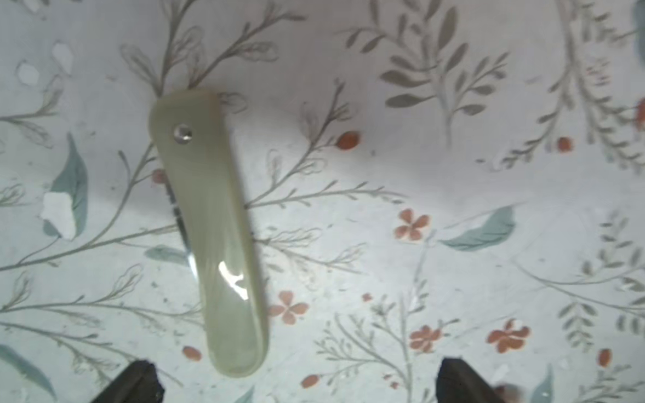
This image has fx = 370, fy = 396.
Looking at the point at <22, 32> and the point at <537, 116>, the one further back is the point at <537, 116>.
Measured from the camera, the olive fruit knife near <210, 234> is 128 mm away.
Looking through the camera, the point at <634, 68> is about 119 mm away.
